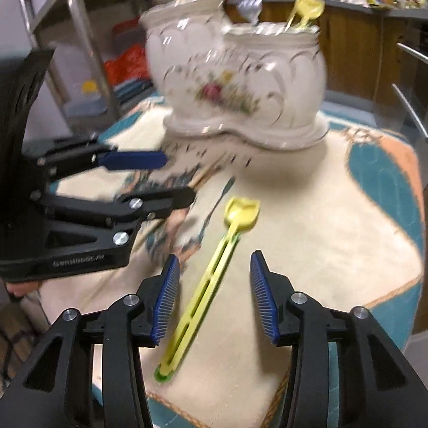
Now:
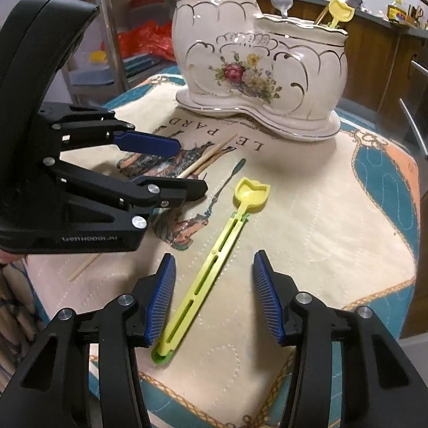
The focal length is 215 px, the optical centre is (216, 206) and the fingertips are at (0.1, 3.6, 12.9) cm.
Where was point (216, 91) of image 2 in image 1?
[199, 112]
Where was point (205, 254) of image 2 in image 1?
[199, 278]
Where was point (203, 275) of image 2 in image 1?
[198, 298]
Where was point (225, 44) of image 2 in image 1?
[198, 65]
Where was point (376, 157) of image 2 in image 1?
[370, 153]
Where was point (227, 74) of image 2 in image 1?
[205, 94]
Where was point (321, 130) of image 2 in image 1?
[308, 135]
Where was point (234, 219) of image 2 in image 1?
[225, 240]
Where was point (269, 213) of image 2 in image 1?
[260, 229]
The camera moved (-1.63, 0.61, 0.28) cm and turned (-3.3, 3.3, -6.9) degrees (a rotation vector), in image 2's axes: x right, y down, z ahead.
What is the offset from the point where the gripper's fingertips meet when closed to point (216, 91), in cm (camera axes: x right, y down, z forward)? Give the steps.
Same point in image 1: (199, 112)
Lens distortion: significant, but it mostly cancels in the depth
Without the rotation = (199, 112) rotated by (3.3, -3.3, 6.9) degrees = (198, 94)
Disparity in x = 198 - 216 = -18 px
Pixels from centre = 198 - 216 = -18 px
Depth = (focal length * move right - pixels from centre * move ahead) / disparity = (215 * (-1.63) - (-18) * 0.28) / (-18) = (-350.45 - (-5.04)) / (-18) = -345.41 / (-18) = 19.2 cm
Right of the camera ~ 0.0 cm
Down from the camera ~ -11.5 cm
From the fingertips = (right, down, depth) - fingertips = (0.0, -11.5, 19.2) - (0.1, 3.6, 12.9) = (-0.1, -15.1, 6.3) cm
If I closed now, would that point be between the fingertips? no
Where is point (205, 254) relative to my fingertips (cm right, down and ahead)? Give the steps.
Same point in image 1: (199, 278)
Lens distortion: small
Without the rotation = (199, 278) rotated by (3.3, -3.3, 6.9) degrees = (179, 262)
Disparity in x = 179 - 205 = -26 px
Pixels from centre = 179 - 216 = -37 px
Depth = (focal length * move right - pixels from centre * move ahead) / disparity = (215 * (-1.63) - (-37) * 0.28) / (-26) = (-350.45 - (-10.36)) / (-26) = -340.09 / (-26) = 13.1 cm
Right of the camera = (x - centre x) * depth / focal length = (205 - 216) * 13.1 / 215 = -0.7 cm
Down from the camera = (y - centre y) * depth / focal length = (254 - 206) * 13.1 / 215 = 2.9 cm
From the fingertips = (right, down, depth) - fingertips = (-0.7, 2.9, 13.1) - (0.1, 3.6, 12.9) = (-0.8, -0.7, 0.2) cm
If I closed now, would that point be between the fingertips? yes
